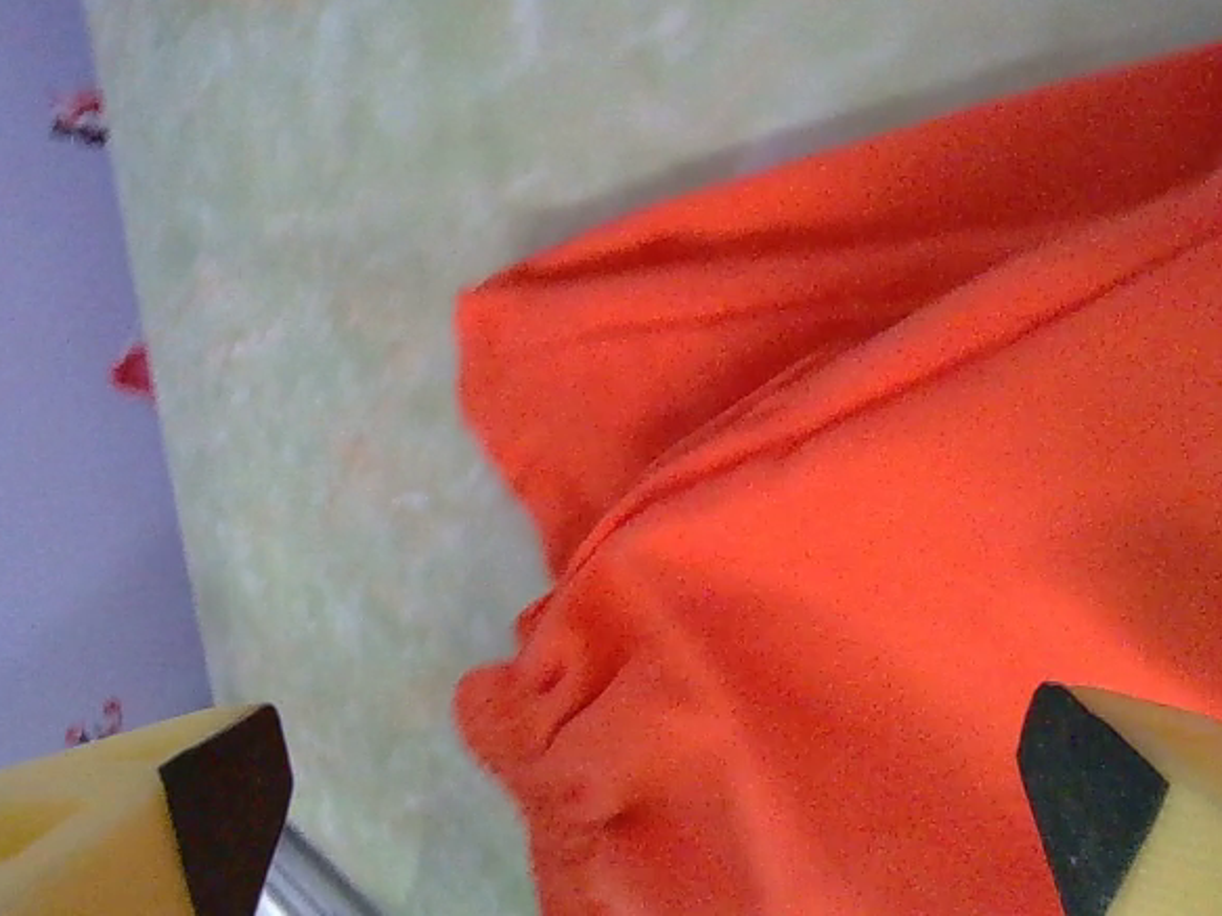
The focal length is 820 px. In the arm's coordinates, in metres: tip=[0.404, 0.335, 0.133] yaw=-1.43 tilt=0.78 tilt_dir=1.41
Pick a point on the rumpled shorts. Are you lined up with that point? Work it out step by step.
Rumpled shorts: at (910, 541)
Where the gripper would land, going straight down: (976, 520)
Error right in the image ≈ -0.012 m
Error up in the image ≈ -0.007 m
Image right, in the arm's axes = (cos(yaw), sin(yaw)) = (cos(-1.43), sin(-1.43)) = (0.140, -0.990)
Image up, in the arm's axes = (-sin(yaw), cos(yaw)) = (0.990, 0.140)
Move = error right × image right + error up × image up = -0.012 × (0.140, -0.990) + (-0.007) × (0.990, 0.140) = (-0.009, 0.011) m
Goal = tip + move = (0.404, 0.335) + (-0.009, 0.011) = (0.395, 0.346) m
Distance to move = √((-0.009)² + 0.011²) = 0.014 m
Lined up (within 0.02 m)? 0.014 < 0.02, so yes
